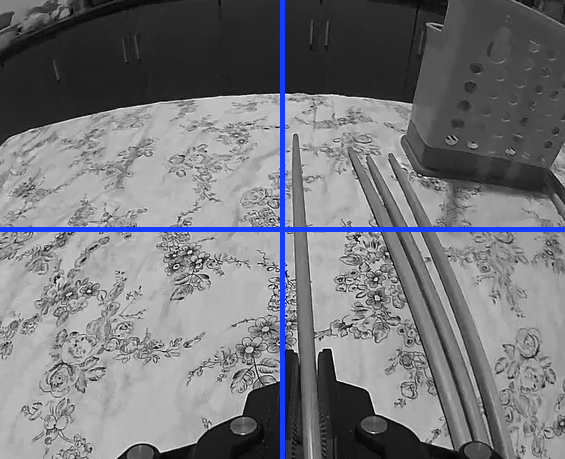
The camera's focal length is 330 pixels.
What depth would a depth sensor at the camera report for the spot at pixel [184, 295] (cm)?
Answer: 15.1 cm
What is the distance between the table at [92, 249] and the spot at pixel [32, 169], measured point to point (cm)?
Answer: 17.0 cm
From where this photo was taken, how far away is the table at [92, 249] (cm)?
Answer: 17.4 cm
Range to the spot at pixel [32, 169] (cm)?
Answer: 25.4 cm
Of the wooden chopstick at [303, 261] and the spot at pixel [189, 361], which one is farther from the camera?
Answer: The wooden chopstick at [303, 261]
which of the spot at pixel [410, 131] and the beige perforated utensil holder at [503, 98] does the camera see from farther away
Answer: The spot at pixel [410, 131]
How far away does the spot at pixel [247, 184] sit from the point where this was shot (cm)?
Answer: 21.5 cm
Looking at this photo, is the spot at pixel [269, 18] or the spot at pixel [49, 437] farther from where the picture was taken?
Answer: The spot at pixel [269, 18]
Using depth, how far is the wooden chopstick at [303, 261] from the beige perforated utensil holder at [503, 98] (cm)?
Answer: 17.7 cm
